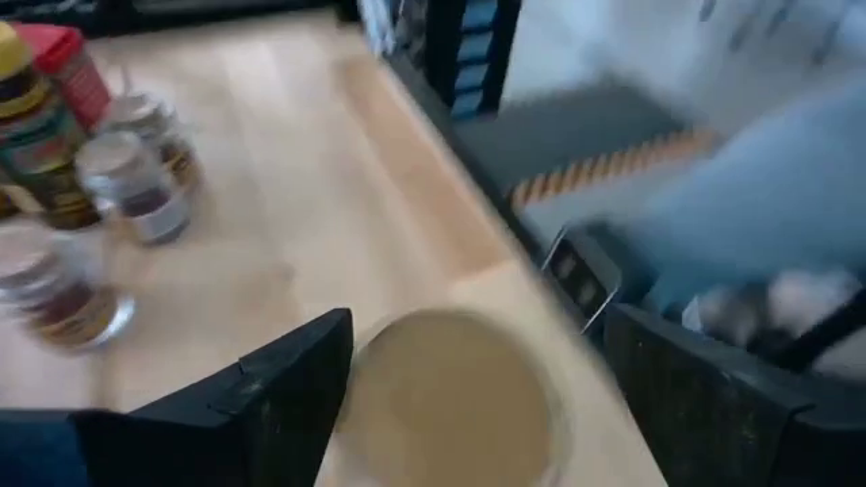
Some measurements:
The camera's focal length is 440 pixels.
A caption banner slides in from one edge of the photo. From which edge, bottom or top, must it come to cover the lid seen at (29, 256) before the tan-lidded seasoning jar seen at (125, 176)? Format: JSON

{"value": "bottom"}

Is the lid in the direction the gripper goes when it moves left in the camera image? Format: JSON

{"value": "yes"}

